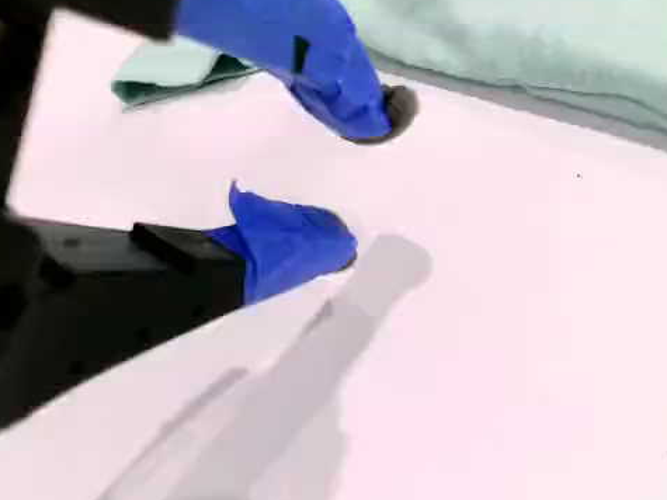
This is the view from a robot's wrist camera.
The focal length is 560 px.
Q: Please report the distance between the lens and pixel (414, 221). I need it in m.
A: 0.133 metres.
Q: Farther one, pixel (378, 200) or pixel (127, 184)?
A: Pixel (127, 184).
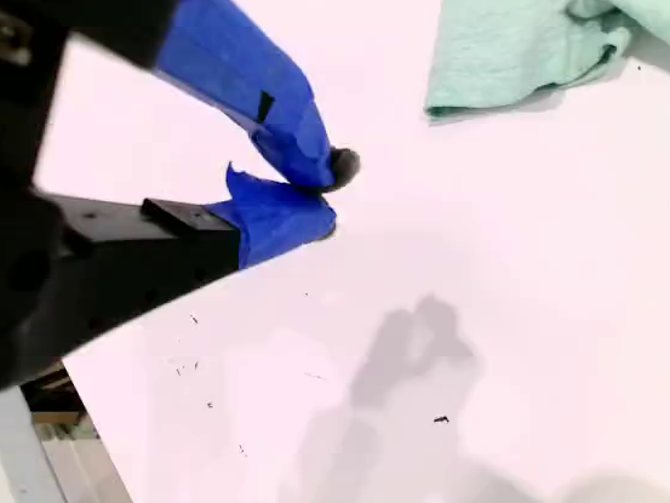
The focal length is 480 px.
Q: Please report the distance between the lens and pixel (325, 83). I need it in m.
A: 0.220 metres.
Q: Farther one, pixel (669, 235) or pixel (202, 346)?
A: Pixel (202, 346).
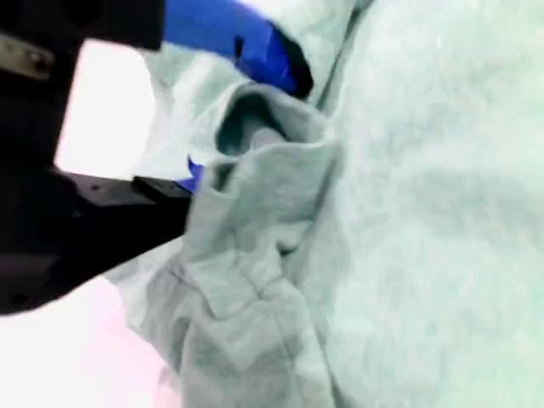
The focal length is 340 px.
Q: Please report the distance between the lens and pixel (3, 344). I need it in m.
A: 0.175 metres.
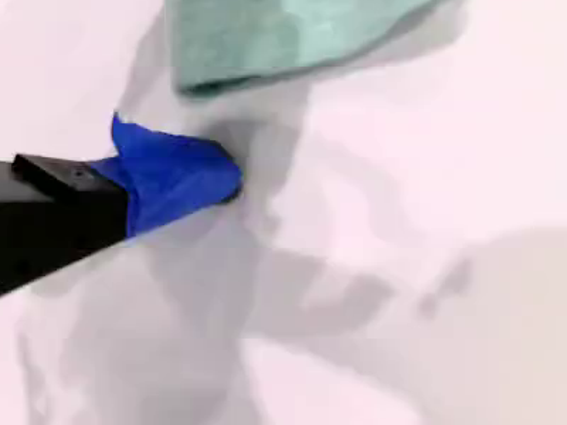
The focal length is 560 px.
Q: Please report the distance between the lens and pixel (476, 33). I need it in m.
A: 0.071 metres.
